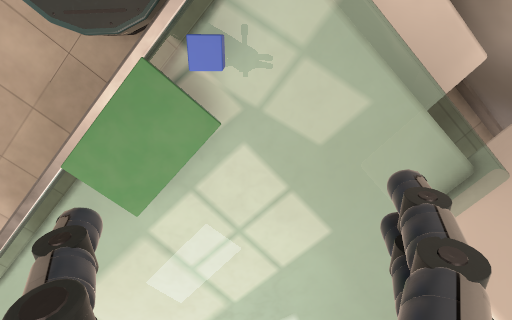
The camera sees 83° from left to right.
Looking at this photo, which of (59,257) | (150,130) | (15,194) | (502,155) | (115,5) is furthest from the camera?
(15,194)

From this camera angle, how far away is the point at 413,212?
87 mm

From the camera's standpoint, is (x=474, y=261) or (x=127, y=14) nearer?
(x=474, y=261)

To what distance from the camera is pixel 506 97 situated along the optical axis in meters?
1.022

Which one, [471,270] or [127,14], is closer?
[471,270]

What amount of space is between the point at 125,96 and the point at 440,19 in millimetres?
753

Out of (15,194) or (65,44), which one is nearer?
(65,44)

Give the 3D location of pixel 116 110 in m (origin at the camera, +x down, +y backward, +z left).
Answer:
(-0.071, -0.415, 0.200)

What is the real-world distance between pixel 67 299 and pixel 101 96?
1.430ft

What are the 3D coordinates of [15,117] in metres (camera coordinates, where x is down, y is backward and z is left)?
(-0.182, -1.240, 1.029)

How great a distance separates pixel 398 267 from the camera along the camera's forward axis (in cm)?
9.5

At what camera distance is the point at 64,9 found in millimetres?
874

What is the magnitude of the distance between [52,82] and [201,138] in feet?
3.614

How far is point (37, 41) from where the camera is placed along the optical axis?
1.126 m

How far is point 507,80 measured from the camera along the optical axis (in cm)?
93.7

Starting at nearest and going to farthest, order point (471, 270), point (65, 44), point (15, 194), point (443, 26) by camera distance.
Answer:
point (471, 270)
point (443, 26)
point (65, 44)
point (15, 194)

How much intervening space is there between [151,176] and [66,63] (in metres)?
1.009

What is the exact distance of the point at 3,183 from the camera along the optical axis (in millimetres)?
1361

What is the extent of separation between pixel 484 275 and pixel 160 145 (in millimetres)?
426

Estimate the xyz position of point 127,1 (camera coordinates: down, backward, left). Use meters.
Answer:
(-0.477, -0.872, 0.387)

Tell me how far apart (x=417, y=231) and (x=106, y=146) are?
1.472 ft

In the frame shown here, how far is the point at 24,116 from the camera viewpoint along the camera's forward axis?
1.239 m

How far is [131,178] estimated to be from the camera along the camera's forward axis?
0.458 metres
